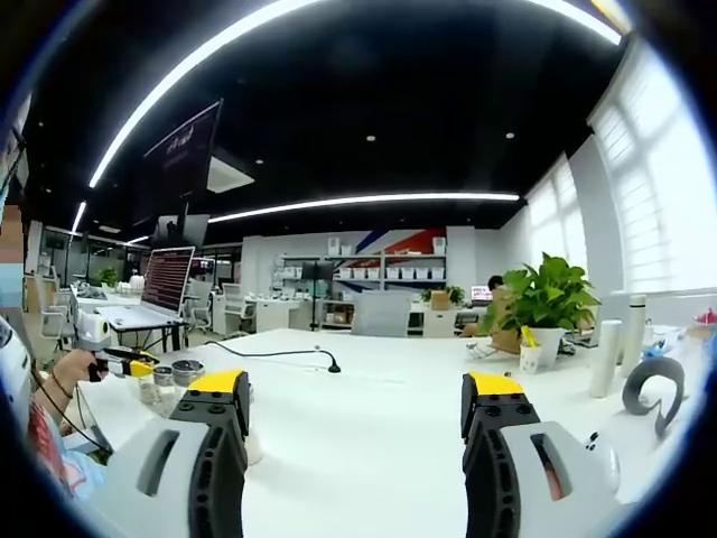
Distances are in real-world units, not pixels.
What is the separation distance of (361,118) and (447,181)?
1913mm

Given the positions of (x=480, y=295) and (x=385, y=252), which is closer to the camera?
(x=480, y=295)

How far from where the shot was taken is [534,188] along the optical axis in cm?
301.5

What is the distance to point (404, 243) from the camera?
5452 mm

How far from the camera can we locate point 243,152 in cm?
251.5

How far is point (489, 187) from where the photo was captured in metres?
3.362

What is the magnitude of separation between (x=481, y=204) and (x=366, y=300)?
12.663ft

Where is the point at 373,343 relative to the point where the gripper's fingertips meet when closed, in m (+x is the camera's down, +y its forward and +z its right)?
(0.294, 0.921, 0.066)

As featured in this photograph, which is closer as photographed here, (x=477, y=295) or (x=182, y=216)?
(x=182, y=216)

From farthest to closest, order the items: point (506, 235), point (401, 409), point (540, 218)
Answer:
1. point (506, 235)
2. point (540, 218)
3. point (401, 409)

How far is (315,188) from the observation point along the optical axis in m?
3.791

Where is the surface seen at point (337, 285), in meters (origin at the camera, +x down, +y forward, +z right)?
(0.423, 5.793, -0.475)

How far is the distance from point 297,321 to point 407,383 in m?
3.858

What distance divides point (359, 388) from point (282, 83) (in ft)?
7.378

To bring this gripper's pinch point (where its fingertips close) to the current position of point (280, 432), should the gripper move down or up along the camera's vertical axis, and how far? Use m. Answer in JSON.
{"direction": "down", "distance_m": 0.218}

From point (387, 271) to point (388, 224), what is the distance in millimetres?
1157

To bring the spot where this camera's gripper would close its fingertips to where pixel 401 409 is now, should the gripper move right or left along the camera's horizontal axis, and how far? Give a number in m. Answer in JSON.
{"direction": "right", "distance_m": 0.080}

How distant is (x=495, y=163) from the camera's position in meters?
2.630

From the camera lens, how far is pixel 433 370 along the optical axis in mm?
648

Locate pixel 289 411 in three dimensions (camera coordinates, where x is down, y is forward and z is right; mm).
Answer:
(282, 385, -132)

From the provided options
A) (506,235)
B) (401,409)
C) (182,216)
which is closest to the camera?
(401,409)

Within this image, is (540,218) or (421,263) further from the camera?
(421,263)

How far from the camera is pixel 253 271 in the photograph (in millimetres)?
5495

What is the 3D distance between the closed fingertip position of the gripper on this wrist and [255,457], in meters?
0.265

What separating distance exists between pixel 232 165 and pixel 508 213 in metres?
5.336

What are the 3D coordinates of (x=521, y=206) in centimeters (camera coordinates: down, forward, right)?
(-122.5, 374.1, 328.3)

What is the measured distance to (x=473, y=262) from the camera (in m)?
4.981
